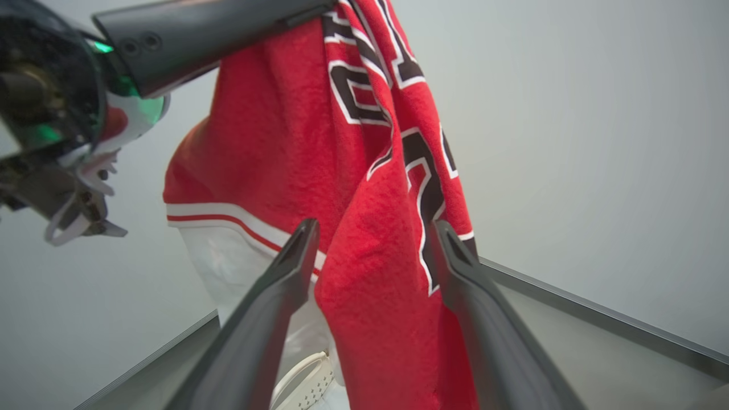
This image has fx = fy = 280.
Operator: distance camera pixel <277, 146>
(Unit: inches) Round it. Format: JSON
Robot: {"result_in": 6}
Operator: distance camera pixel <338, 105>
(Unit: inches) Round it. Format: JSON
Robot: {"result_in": 5}
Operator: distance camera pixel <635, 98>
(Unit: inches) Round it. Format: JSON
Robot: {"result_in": 16}
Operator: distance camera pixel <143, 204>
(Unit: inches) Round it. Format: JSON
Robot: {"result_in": 17}
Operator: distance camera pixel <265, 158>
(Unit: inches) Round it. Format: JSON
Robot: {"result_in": 6}
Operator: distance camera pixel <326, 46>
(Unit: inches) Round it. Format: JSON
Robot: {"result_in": 5}
